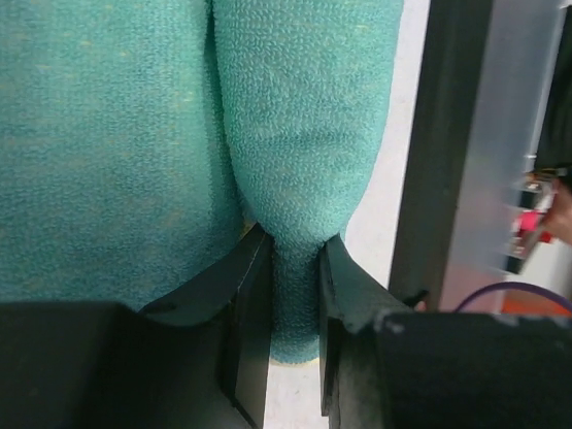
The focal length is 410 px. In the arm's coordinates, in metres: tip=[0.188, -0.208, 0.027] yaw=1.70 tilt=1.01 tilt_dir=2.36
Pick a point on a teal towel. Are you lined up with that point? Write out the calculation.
Teal towel: at (307, 27)
Where the gripper would land, going straight down: (259, 219)
Error right in the picture ~ -0.017 m, ignoring height (the point only appears right of the landing spot because of the viewpoint)
Error up in the picture ~ 0.070 m
Picture right, in the arm's axes = (cos(yaw), sin(yaw)) = (cos(1.70), sin(1.70)) = (-0.129, 0.992)
Picture up, in the arm's axes = (-sin(yaw), cos(yaw)) = (-0.992, -0.129)
Move = error right * picture right + error up * picture up = -0.017 * (-0.129, 0.992) + 0.070 * (-0.992, -0.129) = (-0.067, -0.026) m
Goal = tip + move = (0.188, -0.208) + (-0.067, -0.026) = (0.121, -0.234) m
Distance to move = sqrt((-0.067)**2 + (-0.026)**2) = 0.072 m
Lined up (within 0.02 m)? 0.072 >= 0.02, so no
